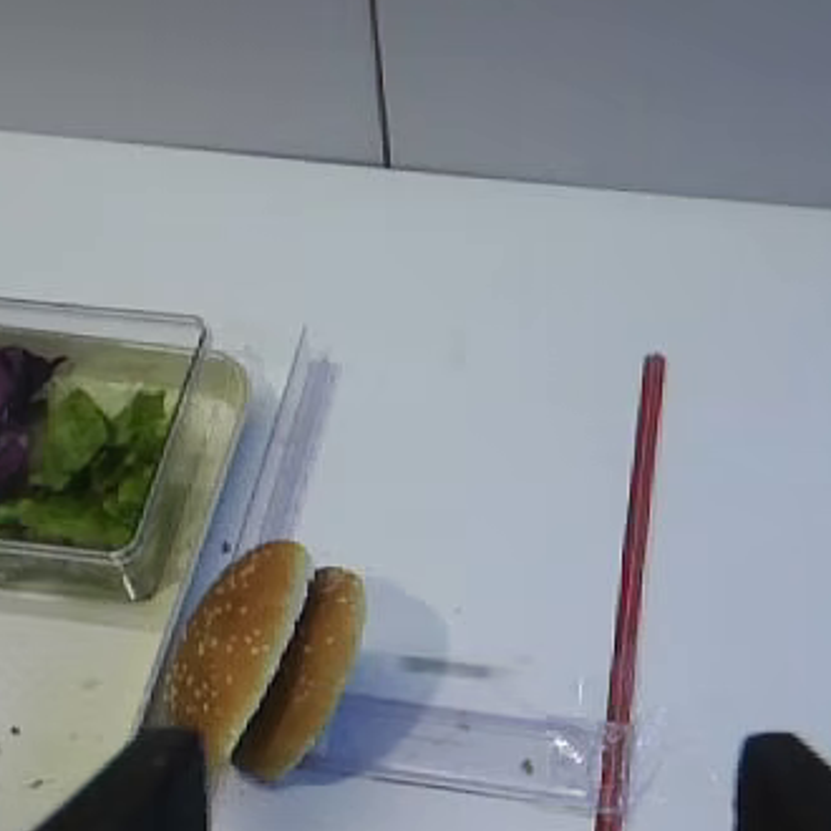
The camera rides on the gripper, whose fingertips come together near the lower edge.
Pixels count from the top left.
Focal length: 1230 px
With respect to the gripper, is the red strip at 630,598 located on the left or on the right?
right
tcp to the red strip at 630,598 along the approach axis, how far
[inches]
15.6 in
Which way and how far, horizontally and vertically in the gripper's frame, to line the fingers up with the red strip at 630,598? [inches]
2.9 in to the right / 7.0 in down
